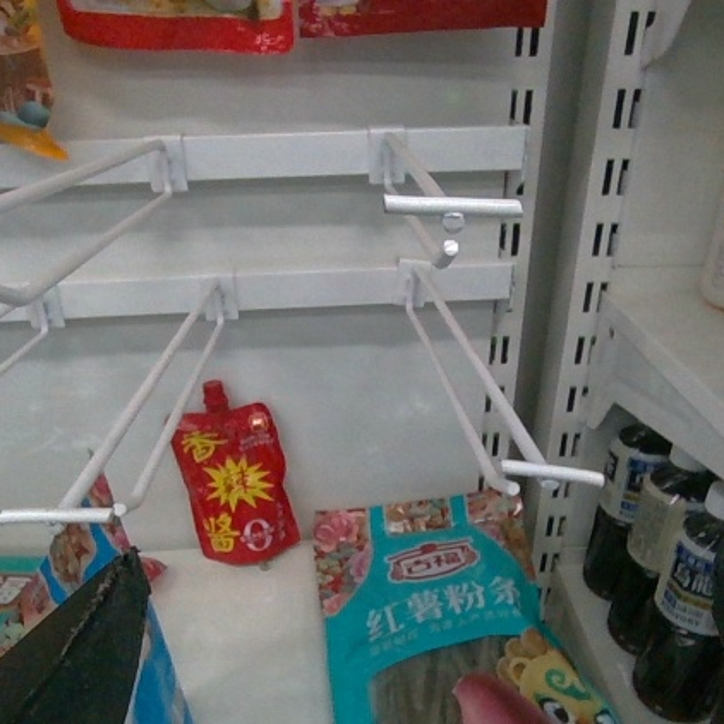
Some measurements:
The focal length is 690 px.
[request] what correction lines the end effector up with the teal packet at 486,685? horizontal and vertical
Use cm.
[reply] Right by 7.6 centimetres, then down by 32.1 centimetres.
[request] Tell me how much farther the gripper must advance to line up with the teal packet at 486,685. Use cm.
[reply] 23.9 centimetres.
